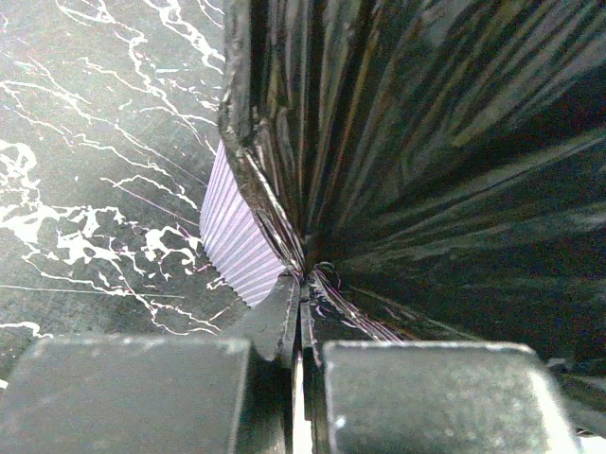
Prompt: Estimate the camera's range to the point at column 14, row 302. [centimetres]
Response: 24.0 cm.

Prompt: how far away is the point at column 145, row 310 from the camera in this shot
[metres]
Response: 0.270 m.

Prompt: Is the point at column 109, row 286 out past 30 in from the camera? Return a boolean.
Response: False

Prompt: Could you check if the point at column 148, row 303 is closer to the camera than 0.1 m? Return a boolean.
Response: False

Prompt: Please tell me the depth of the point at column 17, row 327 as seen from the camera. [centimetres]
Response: 23.7 cm.

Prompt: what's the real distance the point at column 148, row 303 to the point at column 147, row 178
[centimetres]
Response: 10.0 cm.

